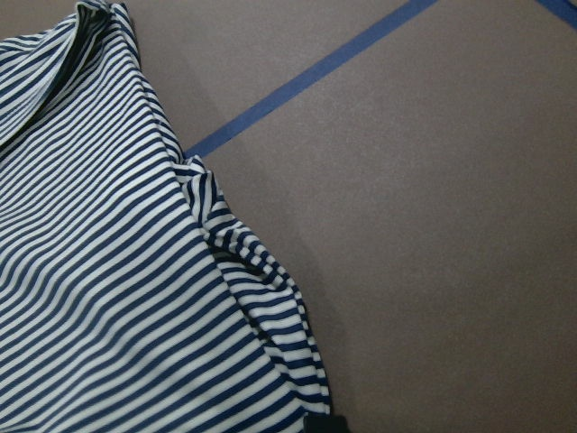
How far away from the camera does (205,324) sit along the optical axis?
17.0cm

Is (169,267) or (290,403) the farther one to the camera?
(169,267)

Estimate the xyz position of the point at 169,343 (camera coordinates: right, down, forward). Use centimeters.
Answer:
(-4.9, 5.3, 17.1)

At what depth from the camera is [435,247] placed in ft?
0.559

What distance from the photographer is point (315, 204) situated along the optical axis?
0.626 feet

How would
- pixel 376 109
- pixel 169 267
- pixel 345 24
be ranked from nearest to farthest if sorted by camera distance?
pixel 169 267 < pixel 376 109 < pixel 345 24

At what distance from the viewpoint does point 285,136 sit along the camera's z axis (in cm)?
20.9

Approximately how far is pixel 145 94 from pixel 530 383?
0.225 metres

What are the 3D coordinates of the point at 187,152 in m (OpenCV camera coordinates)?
(-0.054, -0.033, 0.221)

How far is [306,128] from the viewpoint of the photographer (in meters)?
0.207

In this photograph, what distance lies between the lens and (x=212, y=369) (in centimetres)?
16.4

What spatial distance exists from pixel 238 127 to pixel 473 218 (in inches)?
4.80

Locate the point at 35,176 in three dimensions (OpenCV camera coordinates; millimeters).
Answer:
(-145, -22, 238)

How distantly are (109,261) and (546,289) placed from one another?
184 mm

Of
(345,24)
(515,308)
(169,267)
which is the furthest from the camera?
(345,24)

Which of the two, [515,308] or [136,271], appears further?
[136,271]

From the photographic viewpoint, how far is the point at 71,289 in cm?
19.6

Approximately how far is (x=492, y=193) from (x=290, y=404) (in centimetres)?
11.7

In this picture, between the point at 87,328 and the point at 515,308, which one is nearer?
the point at 515,308

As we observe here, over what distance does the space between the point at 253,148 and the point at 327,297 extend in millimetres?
84

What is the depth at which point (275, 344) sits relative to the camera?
6.54 inches

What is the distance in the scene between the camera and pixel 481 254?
165 mm
